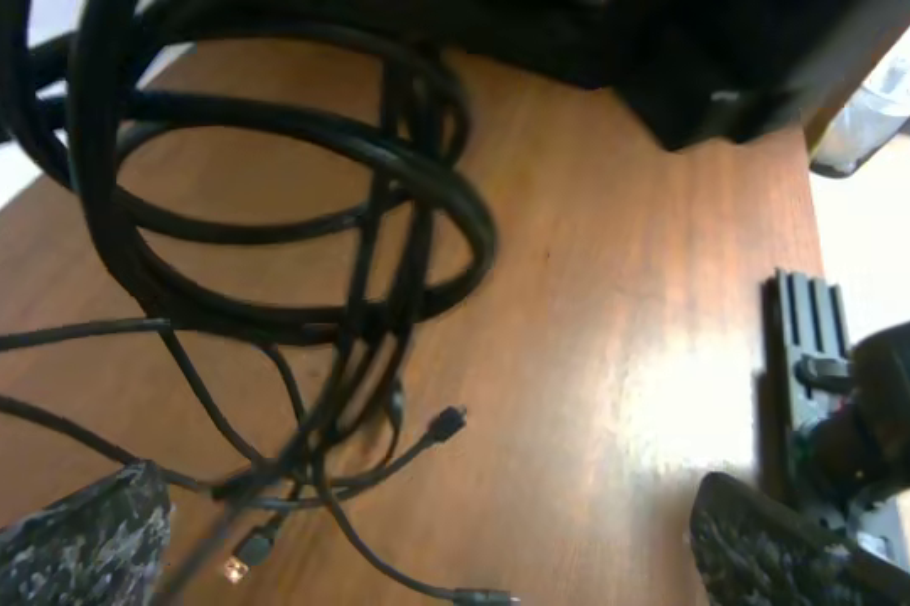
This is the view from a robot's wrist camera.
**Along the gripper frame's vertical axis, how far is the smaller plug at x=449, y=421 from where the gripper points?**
Go 20.1 cm down.

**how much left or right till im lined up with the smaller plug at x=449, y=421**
Probably 0.6 cm to the right.

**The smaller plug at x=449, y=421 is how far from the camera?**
Looks like 43.2 cm.

